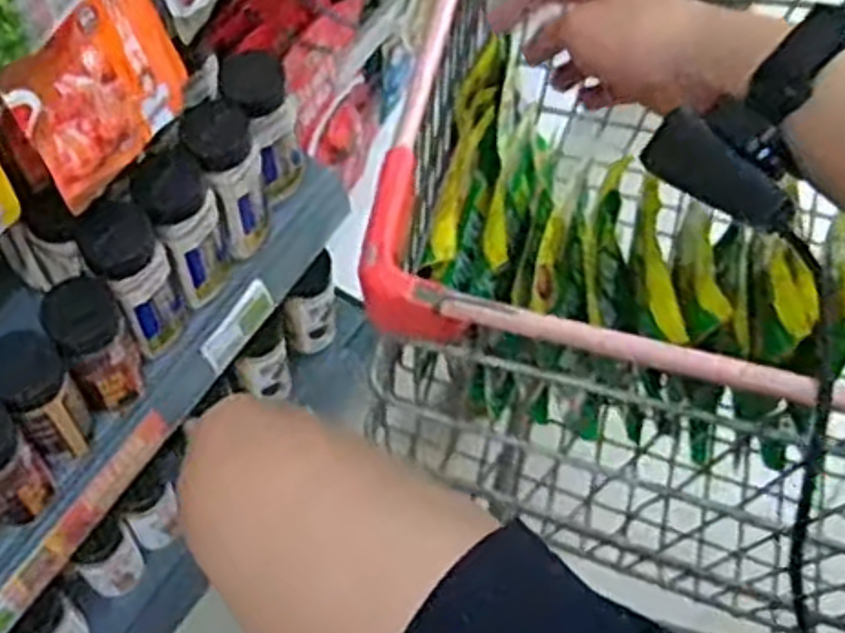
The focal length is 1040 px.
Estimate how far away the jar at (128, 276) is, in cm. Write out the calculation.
Edge pixels: (92, 207), (177, 336)
Physical span: about 11.8 cm
Span in the image = sqrt((177 - 92)^2 + (336 - 207)^2) = 154 px
Distance from the camera = focal length * physical span / span in the image = 1040 * 11.8 / 154 = 79.7 cm
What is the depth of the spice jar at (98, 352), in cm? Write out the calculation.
Edge pixels: (61, 283), (132, 403)
Physical span: about 10.6 cm
Span in the image = sqrt((132 - 61)^2 + (403 - 283)^2) = 139 px
Distance from the camera = focal length * physical span / span in the image = 1040 * 10.6 / 139 = 79.3 cm
